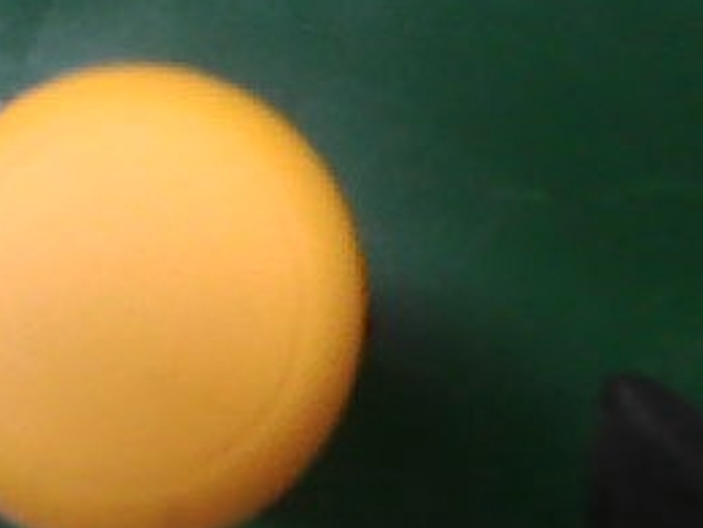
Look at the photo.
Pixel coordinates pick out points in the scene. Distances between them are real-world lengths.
Quick check: how far is the spot at (637, 467) from the spot at (556, 176)? No need to be exact.
approx. 8cm

what's the real distance the spot at (653, 335) to the spot at (359, 440)
No need to be exact.
approx. 4cm

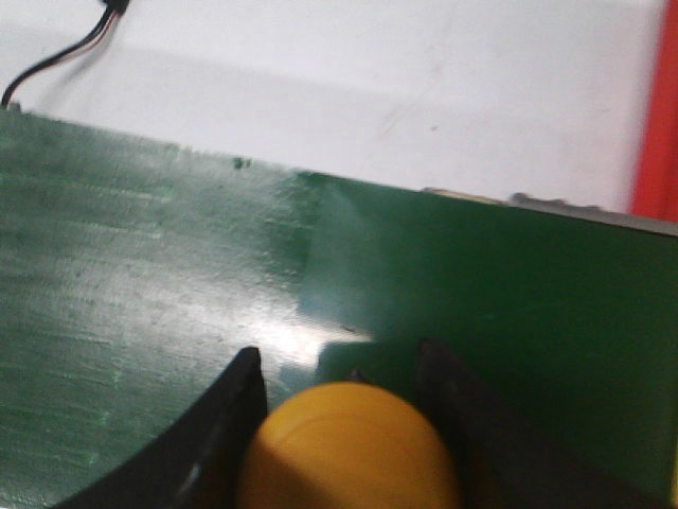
Quick check: how far is the spot at (395, 350) from the spot at (443, 283)? No need to be exact.
approx. 3cm

what's the real distance the spot at (622, 258) to the spot at (219, 321)
No need to be exact.
approx. 15cm

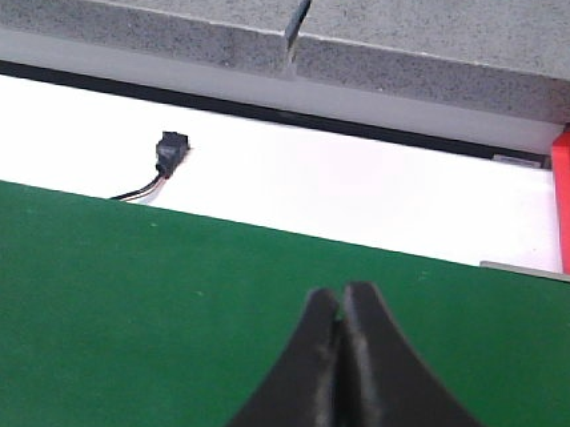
Quick check: how far is the spot at (497, 52) from the spot at (344, 357)? No need to be exact.
approx. 43cm

what's the real distance the spot at (128, 280) to the spot at (111, 145)
No need to be exact.
approx. 21cm

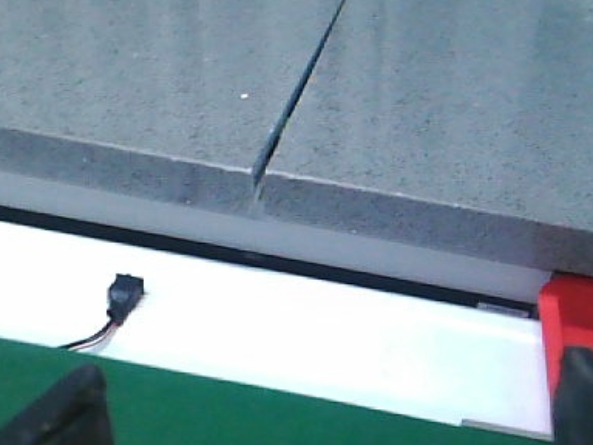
Quick check: how far is the spot at (266, 159) from the spot at (572, 19)? No need to be exact.
approx. 47cm

what's the real distance the spot at (349, 311) to the spot at (417, 224)
No need to be exact.
approx. 9cm

